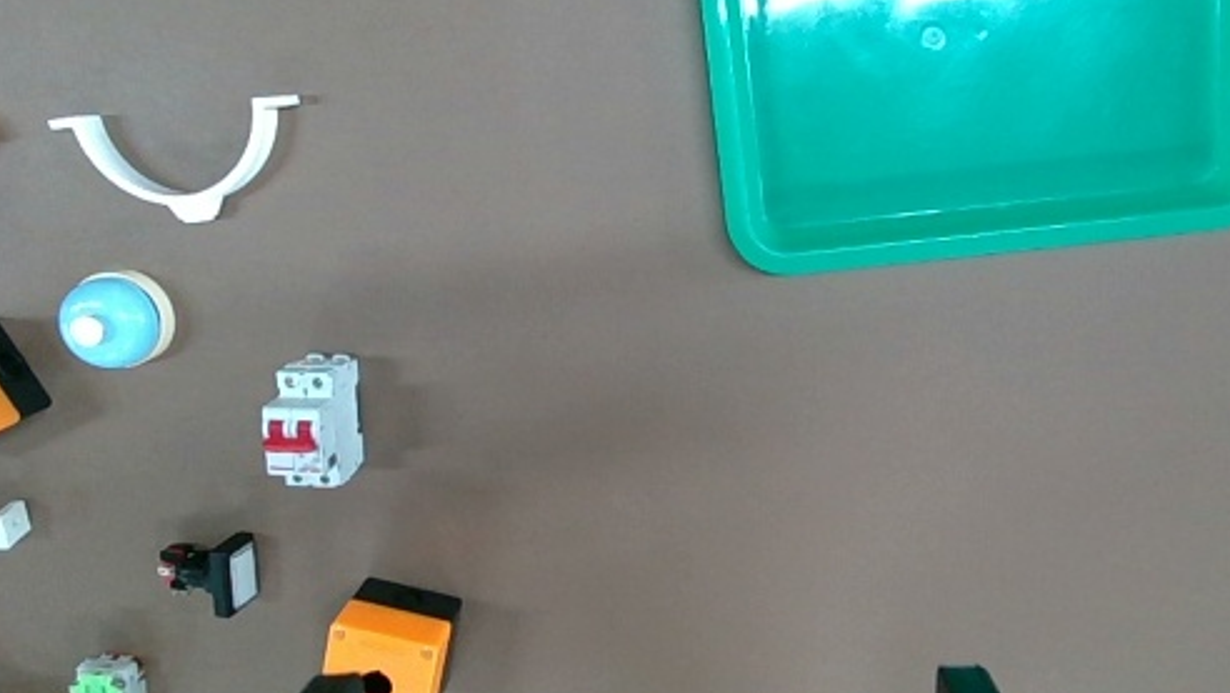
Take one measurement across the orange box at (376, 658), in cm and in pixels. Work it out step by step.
Real size ~ 7.7 cm
Opposite edges: (328, 647), (445, 674)
Size in pixels = sqrt((445 - 328)**2 + (674 - 647)**2) = 120 px
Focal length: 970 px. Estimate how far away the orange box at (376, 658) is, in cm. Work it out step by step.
Depth = focal length * real size / size in pixels = 970 * 7.7 / 120 = 62.2 cm
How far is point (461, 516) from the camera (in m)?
0.67
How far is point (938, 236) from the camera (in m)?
0.59
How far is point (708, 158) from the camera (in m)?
0.61
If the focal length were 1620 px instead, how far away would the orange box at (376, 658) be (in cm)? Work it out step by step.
Depth = focal length * real size / size in pixels = 1620 * 7.7 / 120 = 104.0 cm
